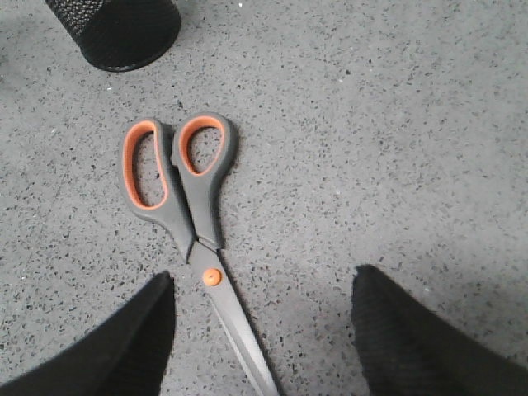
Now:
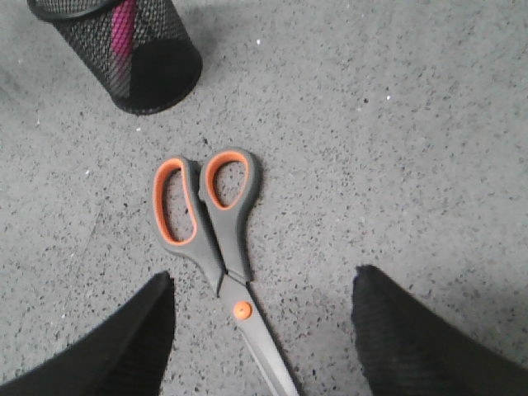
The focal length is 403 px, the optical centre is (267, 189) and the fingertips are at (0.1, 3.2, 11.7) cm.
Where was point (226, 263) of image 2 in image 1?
[197, 230]
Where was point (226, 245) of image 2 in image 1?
[198, 212]
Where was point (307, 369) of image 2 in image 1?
[274, 335]
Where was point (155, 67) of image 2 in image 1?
[130, 23]
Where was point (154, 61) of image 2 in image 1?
[129, 17]
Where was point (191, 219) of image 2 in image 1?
[163, 184]
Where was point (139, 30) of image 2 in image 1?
out of view
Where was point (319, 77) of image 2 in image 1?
[302, 45]
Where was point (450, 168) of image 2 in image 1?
[428, 144]
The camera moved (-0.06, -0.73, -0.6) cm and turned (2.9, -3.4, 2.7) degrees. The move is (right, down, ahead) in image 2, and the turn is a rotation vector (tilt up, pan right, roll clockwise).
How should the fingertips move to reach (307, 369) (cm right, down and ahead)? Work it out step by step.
Same point in image 1: (274, 335)
Lens distortion: small, but there's too little parallax to triangulate reliably
Depth by eye ≈ 21.1 cm
Right of the camera = (x − centre x) × depth ÷ focal length = (307 − 267) × 21.1 ÷ 403 = 2.1 cm
Down from the camera = (y − centre y) × depth ÷ focal length = (369 − 189) × 21.1 ÷ 403 = 9.4 cm
From the fingertips = (right, down, depth) − fingertips = (2.1, 9.4, 21.1) − (0.1, 3.2, 11.7) = (2.0, 6.2, 9.4) cm
Between the fingers? no
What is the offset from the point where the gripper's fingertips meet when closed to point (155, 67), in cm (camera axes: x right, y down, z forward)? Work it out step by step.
Same point in image 1: (130, 23)
Lens distortion: small
Without the rotation = (130, 23) rotated by (-2.9, 3.4, -2.7) degrees = (152, 55)
Shift in y = 55 − 67 = -12 px
Pixels from centre = 55 − 189 = -134 px
Depth = (focal length × move down − pixels from centre × move ahead) ÷ shift = (403 × (-0.73) − (-134) × (-0.6)) ÷ (-12) = (-294.19 − 80.4) ÷ (-12) = -374.59 ÷ (-12) = 31.2 cm
Right of the camera = (x − centre x) × depth ÷ focal length = (155 − 267) × 31.2 ÷ 403 = -8.7 cm
Down from the camera = (y − centre y) × depth ÷ focal length = (67 − 189) × 31.2 ÷ 403 = -9.4 cm
From the fingertips = (right, down, depth) − fingertips = (-8.7, -9.4, 31.2) − (0.1, 3.2, 11.7) = (-8.8, -12.6, 19.5) cm
Between the fingers? no
